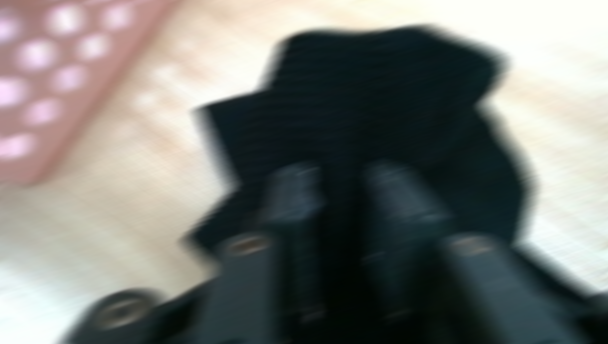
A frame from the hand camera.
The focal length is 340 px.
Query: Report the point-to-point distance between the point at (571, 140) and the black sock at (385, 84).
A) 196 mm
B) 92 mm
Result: B
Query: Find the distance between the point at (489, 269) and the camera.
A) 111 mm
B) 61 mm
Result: B
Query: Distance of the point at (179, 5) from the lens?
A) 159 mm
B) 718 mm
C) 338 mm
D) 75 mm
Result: A
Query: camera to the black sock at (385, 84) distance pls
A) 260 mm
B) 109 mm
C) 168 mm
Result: B
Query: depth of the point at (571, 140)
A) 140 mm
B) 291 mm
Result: A
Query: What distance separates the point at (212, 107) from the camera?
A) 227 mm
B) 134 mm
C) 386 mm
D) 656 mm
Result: B
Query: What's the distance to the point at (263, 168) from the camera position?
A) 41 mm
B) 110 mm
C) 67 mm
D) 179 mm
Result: B
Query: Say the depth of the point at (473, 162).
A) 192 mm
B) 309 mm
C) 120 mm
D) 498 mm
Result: C
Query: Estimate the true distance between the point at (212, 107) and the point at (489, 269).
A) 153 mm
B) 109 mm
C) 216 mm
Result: B
